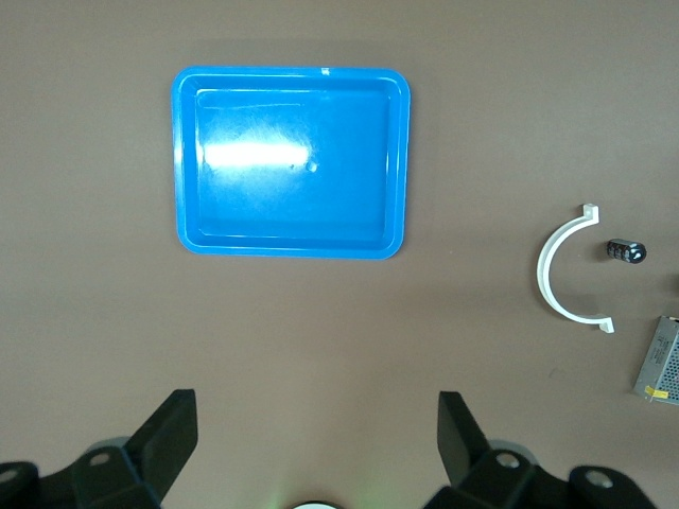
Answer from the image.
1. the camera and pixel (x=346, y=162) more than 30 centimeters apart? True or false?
True
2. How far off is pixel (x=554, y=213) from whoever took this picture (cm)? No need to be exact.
Roughly 61 centimeters from the viewpoint.
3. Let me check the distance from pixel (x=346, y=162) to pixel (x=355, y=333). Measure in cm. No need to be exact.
I'd say 26 centimeters.
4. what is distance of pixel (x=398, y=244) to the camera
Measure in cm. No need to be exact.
Around 60 centimeters.
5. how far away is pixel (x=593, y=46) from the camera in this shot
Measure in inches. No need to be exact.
The camera is 22 inches from pixel (x=593, y=46).
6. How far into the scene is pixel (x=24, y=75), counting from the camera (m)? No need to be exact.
0.60 meters or so.
